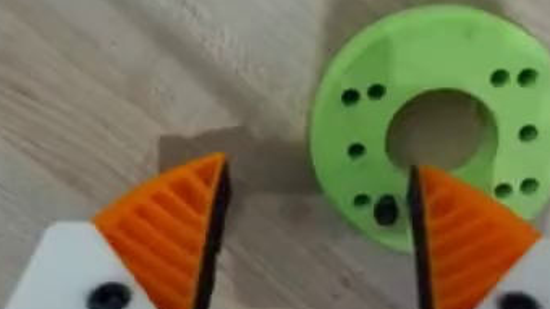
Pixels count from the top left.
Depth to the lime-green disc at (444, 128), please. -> Approximately 21.3 cm.
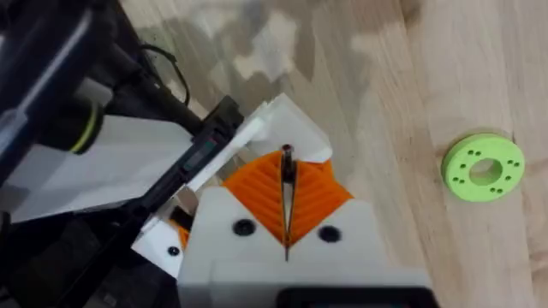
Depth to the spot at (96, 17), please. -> Approximately 8.4 cm.
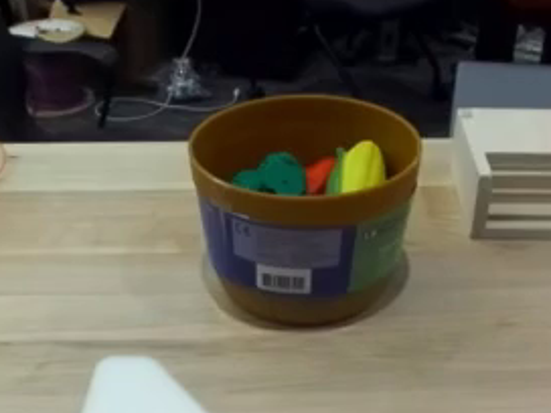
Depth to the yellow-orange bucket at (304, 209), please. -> Approximately 39.0 cm.
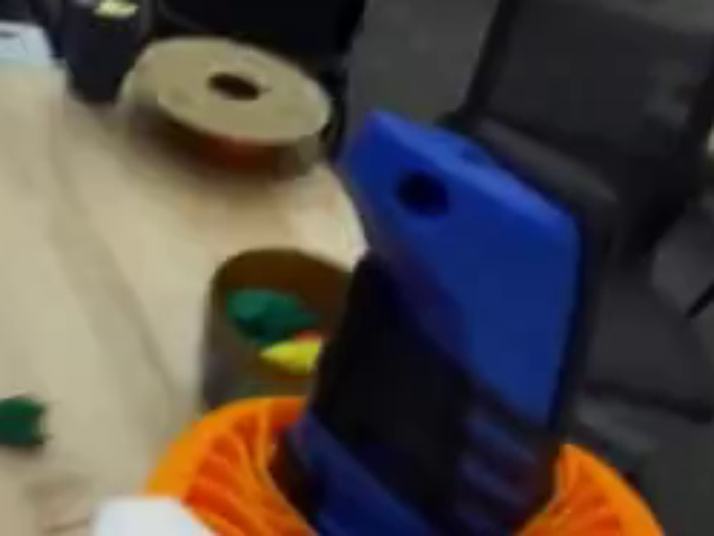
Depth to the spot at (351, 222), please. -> Approximately 104.6 cm.
